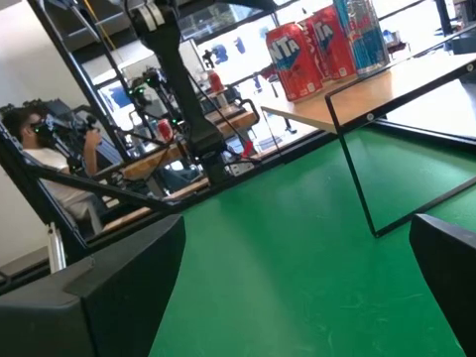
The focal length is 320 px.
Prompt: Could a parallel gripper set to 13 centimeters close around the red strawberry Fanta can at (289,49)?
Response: yes

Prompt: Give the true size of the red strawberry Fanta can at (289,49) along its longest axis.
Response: 11.6 centimeters

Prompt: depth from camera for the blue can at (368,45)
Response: 46.8 centimeters

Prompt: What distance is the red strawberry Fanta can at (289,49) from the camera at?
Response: 51.6 centimeters

